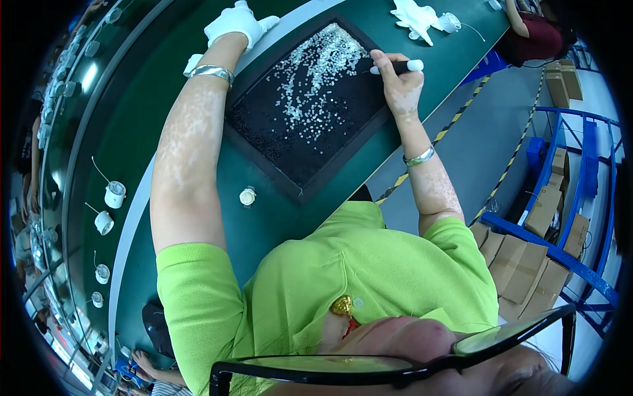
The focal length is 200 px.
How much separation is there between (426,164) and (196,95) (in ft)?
1.126

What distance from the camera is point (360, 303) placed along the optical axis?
20.1 centimetres

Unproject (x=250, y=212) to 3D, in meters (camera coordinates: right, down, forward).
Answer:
(-0.123, 0.004, 0.344)

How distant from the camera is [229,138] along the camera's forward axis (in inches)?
11.31

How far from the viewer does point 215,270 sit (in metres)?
0.161

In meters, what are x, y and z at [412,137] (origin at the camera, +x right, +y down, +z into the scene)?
(0.147, -0.116, 0.286)

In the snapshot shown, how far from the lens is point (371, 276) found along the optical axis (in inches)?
8.48

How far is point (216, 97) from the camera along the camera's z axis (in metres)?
0.177

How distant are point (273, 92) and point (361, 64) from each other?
16.2 centimetres

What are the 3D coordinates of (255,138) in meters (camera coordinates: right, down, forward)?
(-0.102, -0.112, 0.294)

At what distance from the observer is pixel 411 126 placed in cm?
27.5

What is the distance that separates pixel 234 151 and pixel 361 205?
310mm

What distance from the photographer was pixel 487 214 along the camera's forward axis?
1.425 m

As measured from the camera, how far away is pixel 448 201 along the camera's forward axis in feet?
1.009

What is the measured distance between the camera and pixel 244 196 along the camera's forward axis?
32.0 cm
